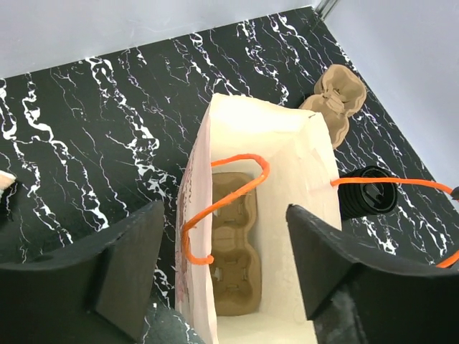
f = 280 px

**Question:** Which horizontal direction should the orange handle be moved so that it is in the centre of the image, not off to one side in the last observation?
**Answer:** left

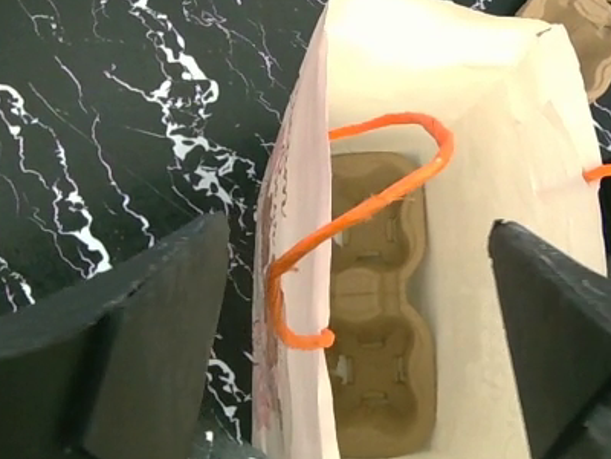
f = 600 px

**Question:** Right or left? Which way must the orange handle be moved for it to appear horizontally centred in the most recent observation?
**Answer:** left

